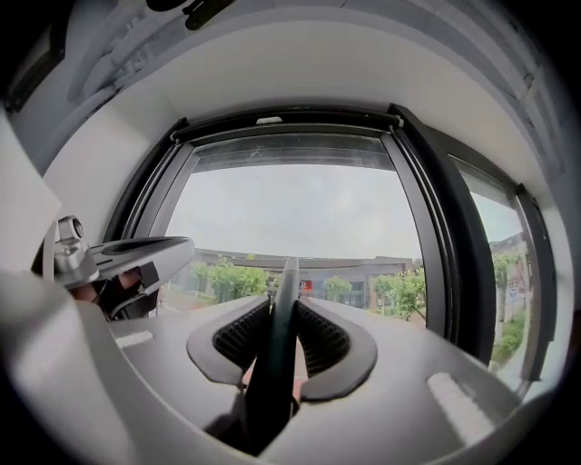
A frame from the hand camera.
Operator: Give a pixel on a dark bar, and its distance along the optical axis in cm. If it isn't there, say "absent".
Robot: <278, 350>, 6.4 cm
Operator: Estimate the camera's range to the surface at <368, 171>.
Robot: 36.6 cm
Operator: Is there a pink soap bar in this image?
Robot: No
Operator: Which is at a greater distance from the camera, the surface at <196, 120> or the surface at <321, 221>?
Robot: The surface at <196, 120>
